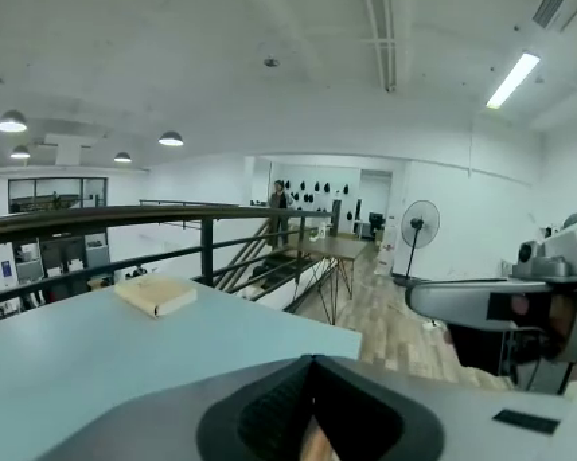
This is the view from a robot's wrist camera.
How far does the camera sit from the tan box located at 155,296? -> 47.5 cm
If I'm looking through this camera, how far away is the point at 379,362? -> 123.5 cm
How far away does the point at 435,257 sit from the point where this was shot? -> 289.1 cm
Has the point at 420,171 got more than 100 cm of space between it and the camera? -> Yes
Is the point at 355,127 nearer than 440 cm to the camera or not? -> Yes
